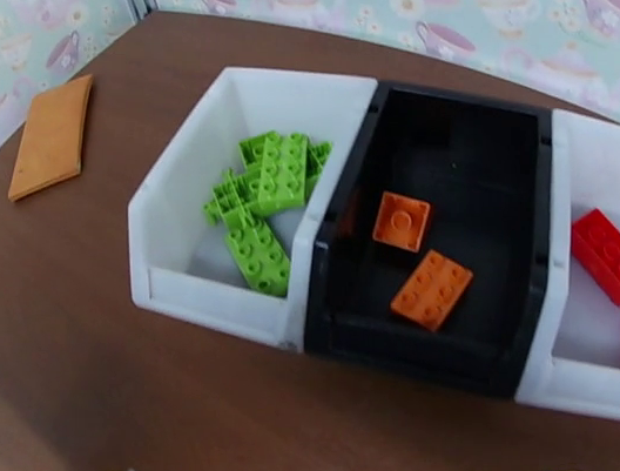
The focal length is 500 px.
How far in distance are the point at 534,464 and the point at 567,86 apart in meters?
0.366

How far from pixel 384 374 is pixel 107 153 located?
0.336 m

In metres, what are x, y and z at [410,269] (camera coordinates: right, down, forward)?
(0.065, 0.022, 0.318)

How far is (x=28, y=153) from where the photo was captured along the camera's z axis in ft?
1.480

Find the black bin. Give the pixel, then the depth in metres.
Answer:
[417, 354], 0.250 metres

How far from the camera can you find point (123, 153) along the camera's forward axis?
44.2 centimetres

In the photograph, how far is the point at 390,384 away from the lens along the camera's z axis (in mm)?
279

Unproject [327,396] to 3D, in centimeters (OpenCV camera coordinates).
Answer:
(0.9, 9.5, 28.1)

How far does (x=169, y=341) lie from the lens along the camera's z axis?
31.8cm

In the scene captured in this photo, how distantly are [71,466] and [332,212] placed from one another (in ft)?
0.786

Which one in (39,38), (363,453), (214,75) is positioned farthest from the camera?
(39,38)

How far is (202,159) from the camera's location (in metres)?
0.335

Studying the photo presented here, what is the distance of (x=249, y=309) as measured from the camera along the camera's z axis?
10.95 inches

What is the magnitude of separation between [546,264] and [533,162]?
0.082m

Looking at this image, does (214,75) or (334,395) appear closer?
(334,395)

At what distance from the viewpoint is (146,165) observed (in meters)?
0.427

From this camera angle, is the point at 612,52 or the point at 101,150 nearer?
the point at 612,52

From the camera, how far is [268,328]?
0.275m
